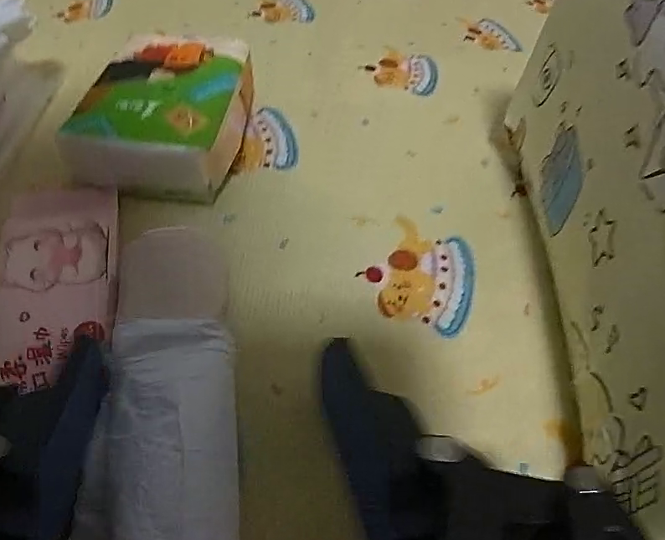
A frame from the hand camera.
How far does the camera sit from point (436,336)? Use millimetres. Roughly is fine. approx. 146 mm
Calculate the distance from point (610,19) to point (149,388). Use millimetres. Roughly is fine. approx. 147 mm
Less than 200 mm between the lens and point (618,90)? Reply YES or NO. YES
Range to point (610,19)? Use millimetres. Roughly is fine. approx. 112 mm
What's the camera depth reading for point (149,388)? Use millimetres. Roughly is fine. approx. 106 mm
point (109,475) vs point (548,378), which is further away point (548,378)
the camera and point (590,10) more than 300 mm apart? Reply YES or NO. NO
